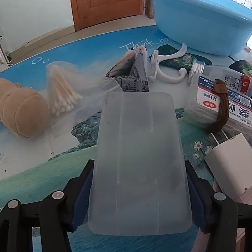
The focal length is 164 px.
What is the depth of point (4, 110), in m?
0.108
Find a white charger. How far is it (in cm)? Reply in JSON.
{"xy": [235, 169], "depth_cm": 10.4}
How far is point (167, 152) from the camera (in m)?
0.104
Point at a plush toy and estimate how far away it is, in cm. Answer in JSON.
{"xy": [14, 108], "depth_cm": 10.7}
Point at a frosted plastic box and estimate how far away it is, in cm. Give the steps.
Pixel: (139, 145)
Opposite edges: (95, 163), (184, 165)
Apparent span = sqrt((184 - 95)**2 + (165 - 163)**2) = 89 px
Real span ~ 5.7 cm
Depth = focal length * real span / apparent span = 164 * 5.7 / 89 = 10.5 cm
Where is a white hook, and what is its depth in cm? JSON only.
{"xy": [154, 65], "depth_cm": 18.6}
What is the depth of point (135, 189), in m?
0.090
